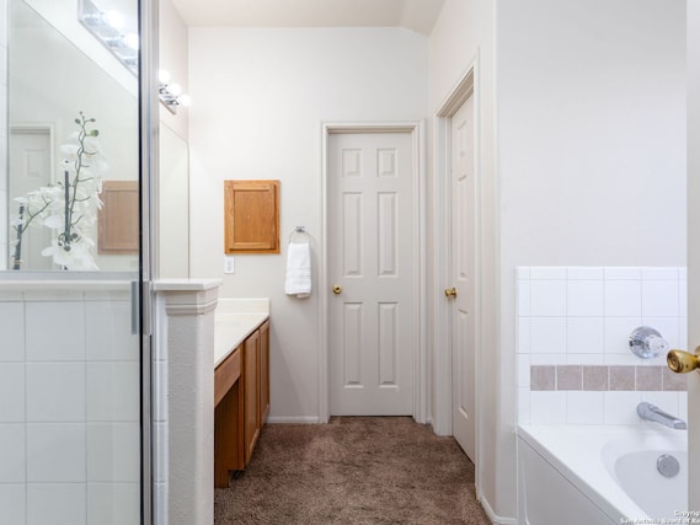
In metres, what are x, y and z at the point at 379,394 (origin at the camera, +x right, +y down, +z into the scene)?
(0.20, 0.93, 2.97)

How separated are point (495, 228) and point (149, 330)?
1.35 metres

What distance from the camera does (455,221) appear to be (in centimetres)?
258

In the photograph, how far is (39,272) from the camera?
36.1 inches

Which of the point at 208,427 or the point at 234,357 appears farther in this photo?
the point at 234,357

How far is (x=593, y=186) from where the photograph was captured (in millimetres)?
1737

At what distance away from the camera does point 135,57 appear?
3.35 ft

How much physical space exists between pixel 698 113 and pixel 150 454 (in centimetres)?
140

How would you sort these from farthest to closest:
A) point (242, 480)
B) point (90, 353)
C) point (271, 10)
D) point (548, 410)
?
point (271, 10) → point (242, 480) → point (548, 410) → point (90, 353)

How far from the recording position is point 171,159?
8.28 ft

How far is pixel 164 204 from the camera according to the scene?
7.91 feet

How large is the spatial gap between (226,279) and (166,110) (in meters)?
1.12

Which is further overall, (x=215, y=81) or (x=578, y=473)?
(x=215, y=81)

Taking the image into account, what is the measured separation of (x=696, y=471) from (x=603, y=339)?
104 centimetres

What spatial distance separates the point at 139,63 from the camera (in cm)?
102

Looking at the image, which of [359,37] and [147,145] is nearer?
[147,145]

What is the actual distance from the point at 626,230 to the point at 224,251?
7.37ft

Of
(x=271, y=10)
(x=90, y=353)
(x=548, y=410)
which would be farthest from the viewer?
(x=271, y=10)

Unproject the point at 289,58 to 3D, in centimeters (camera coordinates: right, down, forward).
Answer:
(-41, -139, 284)

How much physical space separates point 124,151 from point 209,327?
0.52 m

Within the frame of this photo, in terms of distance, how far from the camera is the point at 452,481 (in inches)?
83.1

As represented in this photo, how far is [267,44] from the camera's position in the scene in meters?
2.83

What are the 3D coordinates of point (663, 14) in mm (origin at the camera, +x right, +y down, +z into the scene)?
(1259, -1000, 1748)
